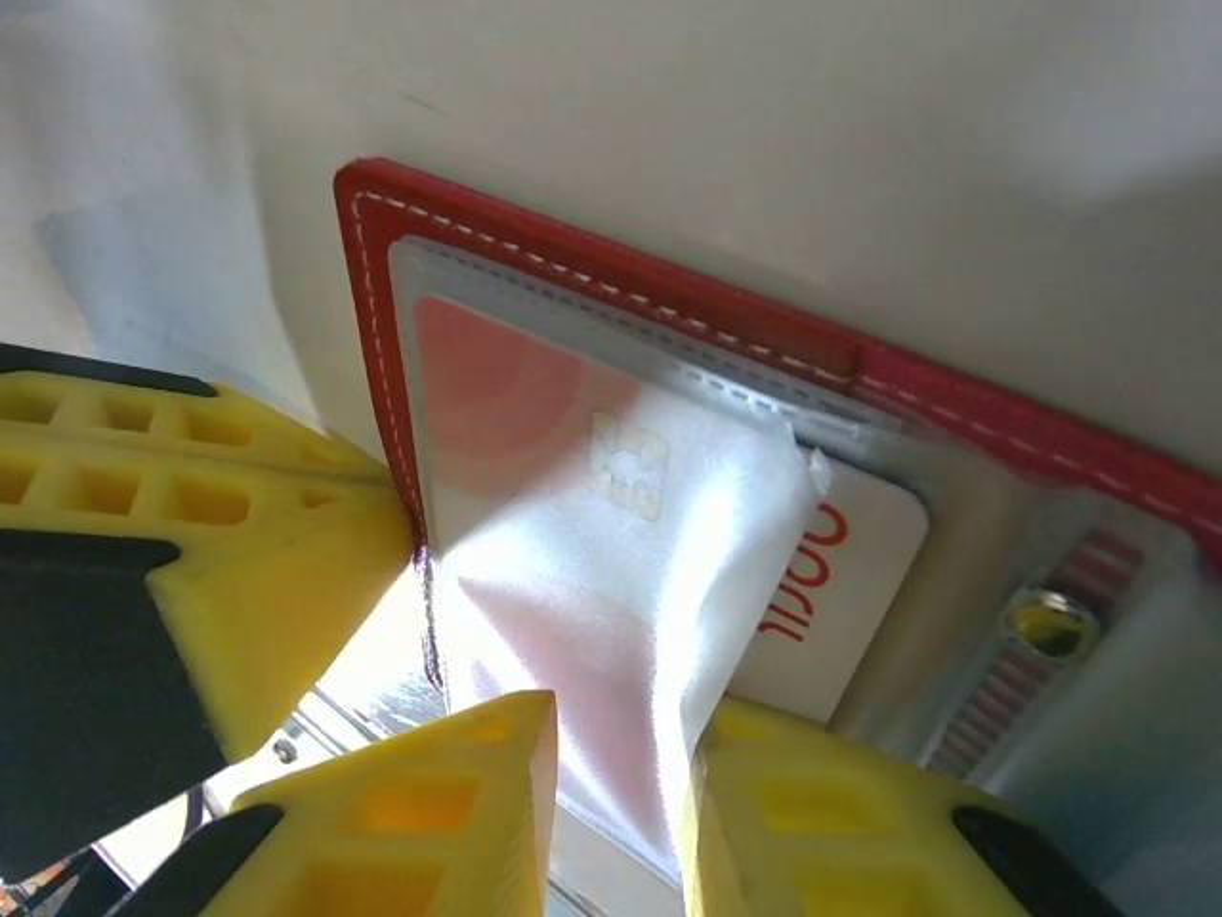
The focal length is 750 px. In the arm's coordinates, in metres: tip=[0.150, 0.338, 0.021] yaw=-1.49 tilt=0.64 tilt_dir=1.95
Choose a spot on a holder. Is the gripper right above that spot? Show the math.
Holder: pixel (573, 258)
Where the gripper would land: (638, 701)
Error right in the image ~ -0.010 m
Error up in the image ~ 0.057 m
Image right, in the arm's axes = (cos(yaw), sin(yaw)) = (cos(-1.49), sin(-1.49)) = (0.081, -0.997)
Image up, in the arm's axes = (-sin(yaw), cos(yaw)) = (0.997, 0.081)
Move = error right * image right + error up * image up = -0.010 * (0.081, -0.997) + 0.057 * (0.997, 0.081) = (0.056, 0.015) m
Target = tip + move = (0.150, 0.338) + (0.056, 0.015) = (0.206, 0.353) m
Distance to move = sqrt(0.056**2 + 0.015**2) = 0.058 m
Lined up (within 0.02 m)? 0.058 >= 0.02, so no
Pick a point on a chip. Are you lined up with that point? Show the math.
Chip: pixel (627, 465)
Where the gripper would land: (638, 701)
Error right in the image ~ -0.003 m
Error up in the image ~ 0.037 m
Image right, in the arm's axes = (cos(yaw), sin(yaw)) = (cos(-1.49), sin(-1.49)) = (0.081, -0.997)
Image up, in the arm's axes = (-sin(yaw), cos(yaw)) = (0.997, 0.081)
Move = error right * image right + error up * image up = -0.003 * (0.081, -0.997) + 0.037 * (0.997, 0.081) = (0.037, 0.006) m
Target = tip + move = (0.150, 0.338) + (0.037, 0.006) = (0.187, 0.344) m
Distance to move = sqrt(0.037**2 + 0.006**2) = 0.037 m
Lined up (within 0.02 m)? 0.037 >= 0.02, so no
